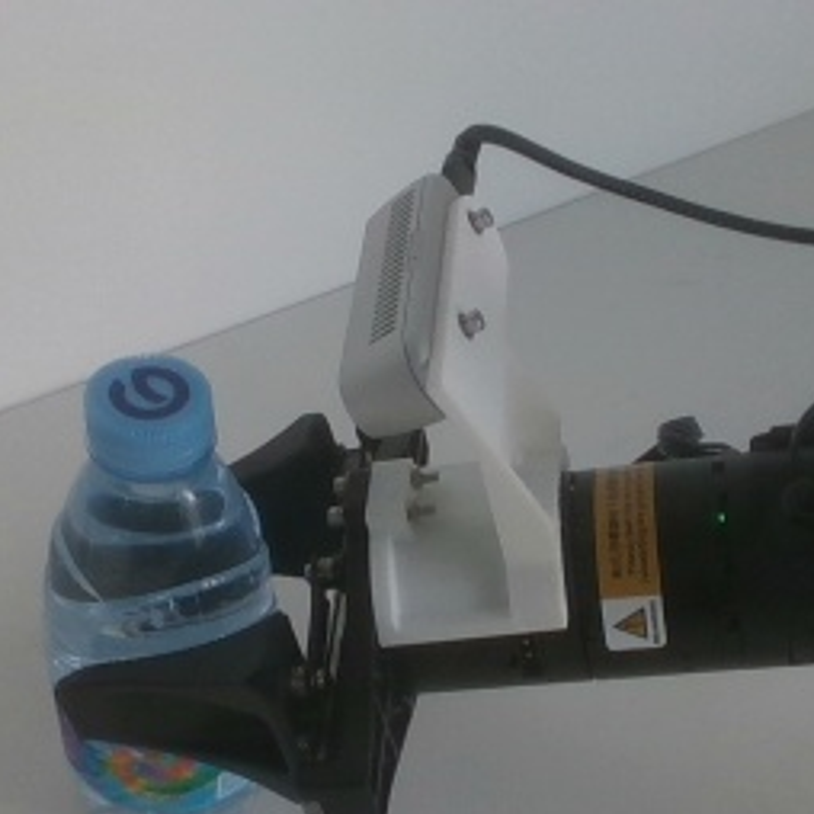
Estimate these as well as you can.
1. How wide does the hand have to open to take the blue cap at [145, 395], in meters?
I'd estimate 0.03m.
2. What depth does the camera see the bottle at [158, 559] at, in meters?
The camera is 0.39m from the bottle at [158, 559].
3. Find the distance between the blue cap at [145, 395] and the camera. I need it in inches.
Somewhere near 15in.
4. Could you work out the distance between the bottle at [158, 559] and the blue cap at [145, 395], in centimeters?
Around 4cm, point to point.
